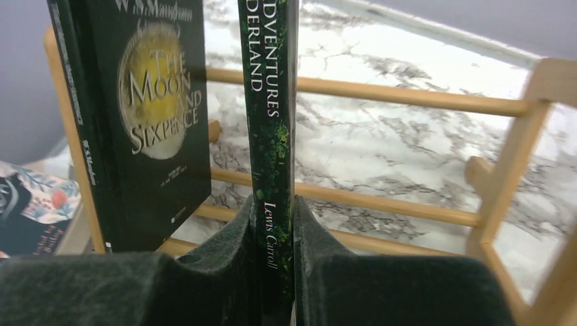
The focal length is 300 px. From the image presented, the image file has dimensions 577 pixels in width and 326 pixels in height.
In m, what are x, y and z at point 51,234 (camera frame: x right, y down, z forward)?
(-0.215, 0.063, 0.263)

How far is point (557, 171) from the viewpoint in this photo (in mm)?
351

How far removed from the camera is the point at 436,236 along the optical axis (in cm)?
33.9

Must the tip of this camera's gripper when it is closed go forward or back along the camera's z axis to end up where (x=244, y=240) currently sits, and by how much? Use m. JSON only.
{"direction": "back", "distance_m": 0.060}

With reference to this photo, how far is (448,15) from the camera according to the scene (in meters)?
0.45

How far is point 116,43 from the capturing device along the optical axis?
194mm

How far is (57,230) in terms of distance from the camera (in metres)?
0.26

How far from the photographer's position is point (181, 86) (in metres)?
0.27

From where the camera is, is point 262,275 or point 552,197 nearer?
point 262,275

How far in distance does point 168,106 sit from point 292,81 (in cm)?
20.4

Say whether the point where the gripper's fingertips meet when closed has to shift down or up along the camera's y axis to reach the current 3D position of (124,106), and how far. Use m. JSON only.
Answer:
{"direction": "up", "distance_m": 0.060}

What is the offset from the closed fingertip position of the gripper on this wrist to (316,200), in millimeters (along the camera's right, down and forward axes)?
(39, 26, 223)

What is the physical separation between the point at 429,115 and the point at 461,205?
0.13 meters

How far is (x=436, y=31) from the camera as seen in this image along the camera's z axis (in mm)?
459

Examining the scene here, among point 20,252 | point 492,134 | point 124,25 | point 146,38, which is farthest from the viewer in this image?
point 492,134

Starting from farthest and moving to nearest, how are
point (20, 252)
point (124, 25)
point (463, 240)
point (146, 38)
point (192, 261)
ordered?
point (463, 240)
point (20, 252)
point (146, 38)
point (124, 25)
point (192, 261)

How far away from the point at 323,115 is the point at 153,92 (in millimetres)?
244

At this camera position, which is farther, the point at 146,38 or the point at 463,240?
the point at 463,240

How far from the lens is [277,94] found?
7.9 cm

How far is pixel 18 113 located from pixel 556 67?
25.68 inches

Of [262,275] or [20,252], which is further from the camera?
[20,252]

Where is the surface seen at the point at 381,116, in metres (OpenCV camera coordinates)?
(0.127, -0.067, 0.409)

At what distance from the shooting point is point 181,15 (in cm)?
25.6

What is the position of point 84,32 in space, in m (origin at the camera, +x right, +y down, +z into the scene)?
(-0.121, -0.078, 0.171)

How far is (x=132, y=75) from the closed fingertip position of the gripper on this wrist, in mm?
149

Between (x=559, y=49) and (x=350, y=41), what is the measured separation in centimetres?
28.9

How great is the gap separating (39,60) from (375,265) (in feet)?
1.89
